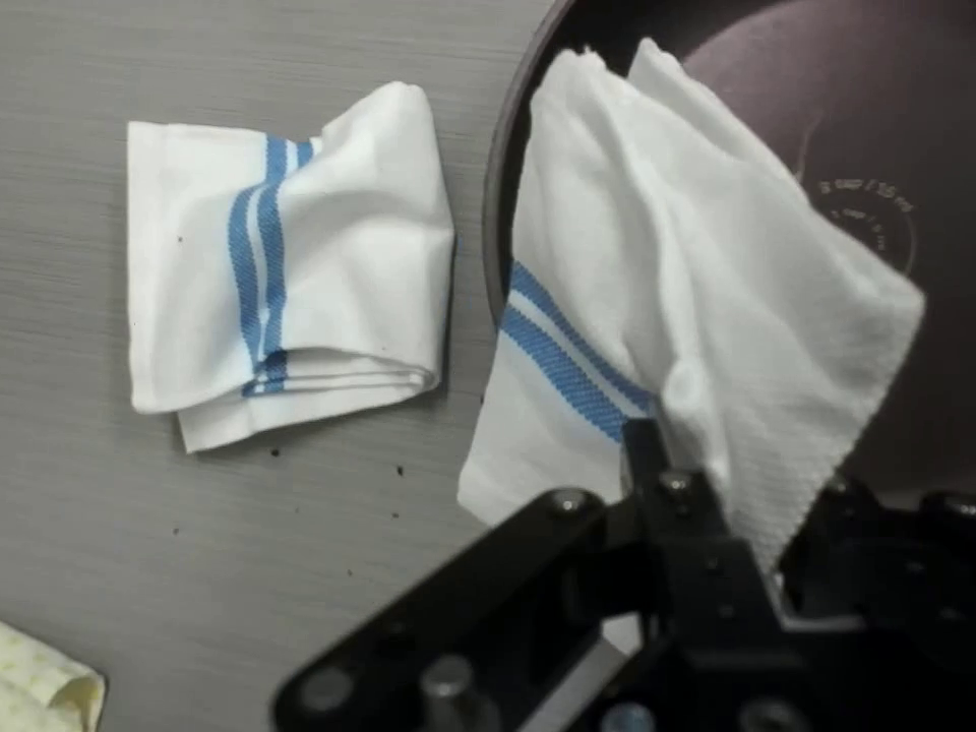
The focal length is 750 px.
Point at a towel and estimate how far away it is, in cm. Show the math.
Pixel: (291, 232)
Opposite edges: (128, 292), (451, 243)
Span in the image = sqrt((451 - 128)^2 + (292 - 243)^2) = 327 px
Real span ≈ 16.1 cm
Depth = focal length * real span / span in the image = 750 * 16.1 / 327 = 36.9 cm
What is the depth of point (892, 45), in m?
0.34
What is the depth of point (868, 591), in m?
0.10
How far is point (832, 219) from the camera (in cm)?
34.1
